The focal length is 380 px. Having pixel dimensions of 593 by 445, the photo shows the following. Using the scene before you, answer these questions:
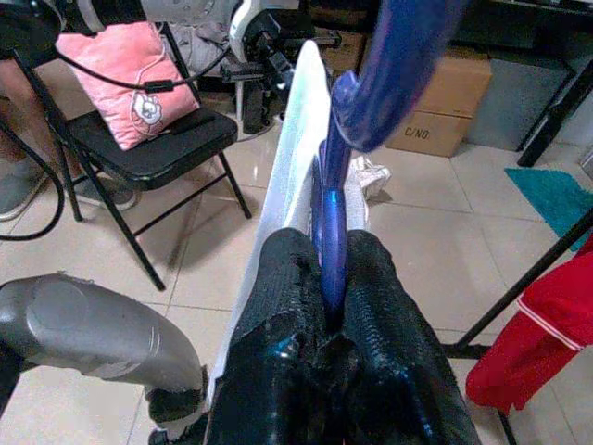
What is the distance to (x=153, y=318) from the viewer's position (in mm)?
474

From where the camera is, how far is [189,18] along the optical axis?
328 millimetres

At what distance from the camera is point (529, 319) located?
0.678 meters

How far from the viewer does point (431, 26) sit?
55mm

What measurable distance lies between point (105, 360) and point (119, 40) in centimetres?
81.2

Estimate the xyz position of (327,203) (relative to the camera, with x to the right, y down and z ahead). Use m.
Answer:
(0.007, -0.003, 0.080)

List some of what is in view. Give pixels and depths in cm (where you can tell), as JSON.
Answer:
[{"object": "hook", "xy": [398, 56], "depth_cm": 5.6}, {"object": "pink pillow", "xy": [121, 78]}]

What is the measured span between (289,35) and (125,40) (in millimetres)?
804

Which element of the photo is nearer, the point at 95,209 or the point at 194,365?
the point at 194,365

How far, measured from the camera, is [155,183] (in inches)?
36.45

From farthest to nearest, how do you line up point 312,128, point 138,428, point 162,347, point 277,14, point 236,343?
point 138,428 > point 162,347 > point 277,14 > point 312,128 > point 236,343

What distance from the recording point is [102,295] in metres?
0.404

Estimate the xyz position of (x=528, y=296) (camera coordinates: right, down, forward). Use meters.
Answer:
(0.360, 0.123, 0.574)

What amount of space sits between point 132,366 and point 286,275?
446mm

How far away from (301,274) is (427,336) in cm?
2.4

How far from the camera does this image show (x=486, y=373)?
82.5cm

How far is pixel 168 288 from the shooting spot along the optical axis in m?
1.114

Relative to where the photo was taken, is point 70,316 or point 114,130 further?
point 114,130
